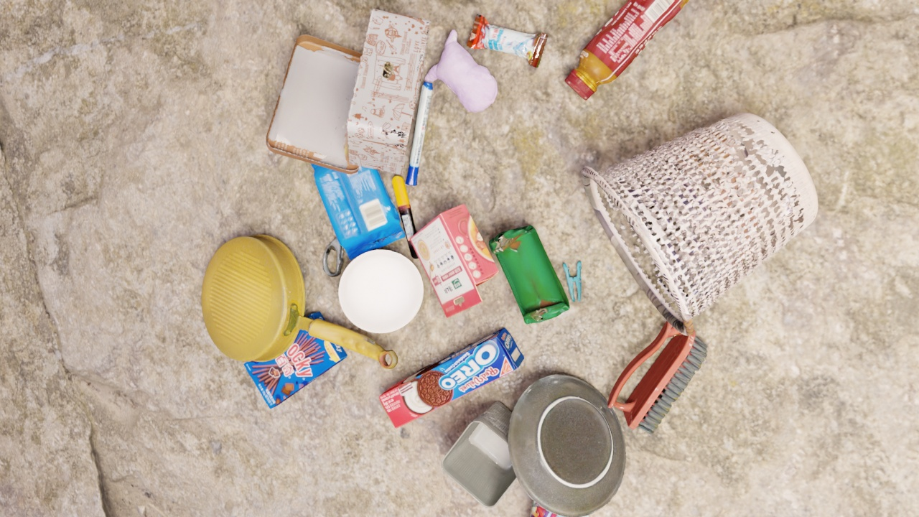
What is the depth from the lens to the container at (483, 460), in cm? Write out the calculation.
Edges: (510, 411), (456, 481)
Physical size across the view ≈ 12.1 cm
Size in the image = √((510 − 456)² + (481 − 411)²) = 88 px
Focal length ≈ 660 px
Depth = focal length × physical size / size in the image = 660 × 12.1 / 88 = 90.8 cm
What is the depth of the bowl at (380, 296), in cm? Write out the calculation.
Edges: (338, 291), (423, 291)
Physical size across the view ≈ 12.3 cm
Size in the image = 423 − 338 = 85 px
Depth = focal length × physical size / size in the image = 660 × 12.3 / 85 = 95.5 cm
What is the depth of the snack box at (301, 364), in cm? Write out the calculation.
Edges: (262, 395), (343, 347)
Physical size across the view ≈ 14.8 cm
Size in the image = √((343 − 262)² + (395 − 347)²) = 94 px
Depth = focal length × physical size / size in the image = 660 × 14.8 / 94 = 103.9 cm
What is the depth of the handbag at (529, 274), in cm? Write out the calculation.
Edges: (508, 230), (551, 318)
Physical size across the view ≈ 12.8 cm
Size in the image = √((551 − 508)² + (318 − 230)²) = 98 px
Depth = focal length × physical size / size in the image = 660 × 12.8 / 98 = 86.2 cm
